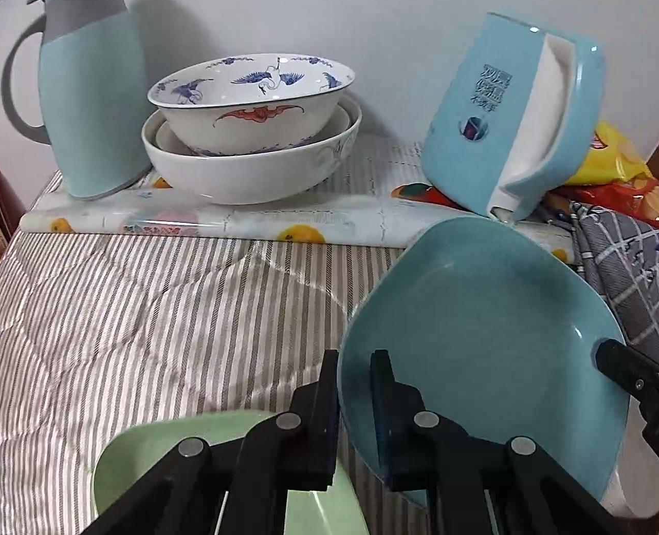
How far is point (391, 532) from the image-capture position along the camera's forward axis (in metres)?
0.135

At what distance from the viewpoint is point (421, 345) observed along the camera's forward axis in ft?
0.441

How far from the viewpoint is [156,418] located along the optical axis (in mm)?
165

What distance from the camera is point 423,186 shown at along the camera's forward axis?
31.9 centimetres

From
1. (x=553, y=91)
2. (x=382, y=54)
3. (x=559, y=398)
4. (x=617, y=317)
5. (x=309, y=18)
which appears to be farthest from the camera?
(x=382, y=54)

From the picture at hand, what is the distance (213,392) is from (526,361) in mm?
185

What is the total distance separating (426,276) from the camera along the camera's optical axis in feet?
0.483

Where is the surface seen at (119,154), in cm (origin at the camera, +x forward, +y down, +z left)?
(25.5, -11.6, 21.6)

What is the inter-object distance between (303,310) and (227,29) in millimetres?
315

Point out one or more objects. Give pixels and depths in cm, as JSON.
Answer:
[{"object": "fruit-print mat", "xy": [257, 227], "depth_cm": 24.1}, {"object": "striped quilt", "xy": [128, 307], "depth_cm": 20.8}]

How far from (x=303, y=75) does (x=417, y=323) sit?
283 mm

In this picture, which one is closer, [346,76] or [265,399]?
[265,399]

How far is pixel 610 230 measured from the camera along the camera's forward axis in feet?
0.715

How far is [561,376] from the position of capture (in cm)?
13.0

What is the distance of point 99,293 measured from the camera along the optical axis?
21.1 cm

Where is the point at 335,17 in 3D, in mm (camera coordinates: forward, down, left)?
(263, -272, 0)

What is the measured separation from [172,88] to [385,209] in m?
0.233

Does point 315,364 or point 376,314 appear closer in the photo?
point 376,314
